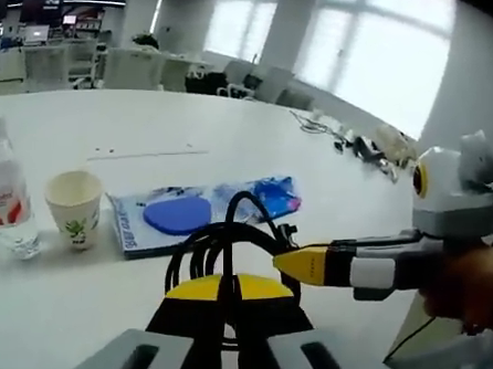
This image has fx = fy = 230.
Question: Estimate the actual length of the blue disc at (179, 215). Answer in inches. Return JSON.
Answer: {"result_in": 4.0}

Question: Of the two, the blue disc at (179, 215) and the paper cup at (73, 193), which one is farther back? Return JSON.
Answer: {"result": "blue disc"}

Question: Kindly provide the distance between the paper cup at (73, 193) and the blue disc at (179, 215). Answer in inches. Return JSON.
Answer: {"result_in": 6.3}

